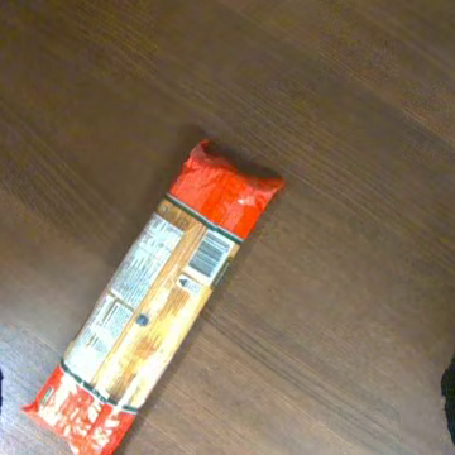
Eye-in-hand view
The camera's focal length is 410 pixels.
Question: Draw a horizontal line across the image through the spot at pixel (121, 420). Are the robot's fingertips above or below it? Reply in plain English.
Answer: The robot's fingertips appear above the spot at pixel (121, 420) in the image.

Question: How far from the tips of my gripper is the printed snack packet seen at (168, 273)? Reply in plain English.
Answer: Measured from the fingertips, the printed snack packet seen at (168, 273) is 10.7 in away.

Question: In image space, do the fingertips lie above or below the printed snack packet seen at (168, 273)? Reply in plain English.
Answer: The fingertips appear below the printed snack packet seen at (168, 273) in the 2D image.

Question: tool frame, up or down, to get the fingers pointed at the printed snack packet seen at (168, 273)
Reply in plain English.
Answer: In the gripper's frame, the vertical direction toward the printed snack packet seen at (168, 273) is down.

